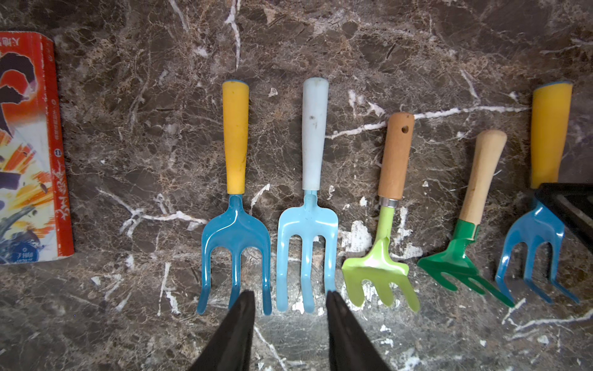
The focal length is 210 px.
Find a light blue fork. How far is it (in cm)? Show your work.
Location: (309, 220)
Opposite edges: (304, 309), (314, 77)
Apparent span = √((314 − 304)² + (309 − 77)²) = 232 px
Actual span ≈ 21.5 cm
Depth = focal length × actual span / apparent span = 210 × 21.5 / 232 = 19.5 cm
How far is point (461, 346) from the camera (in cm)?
23.6
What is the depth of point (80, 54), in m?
0.211
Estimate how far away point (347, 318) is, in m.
0.075
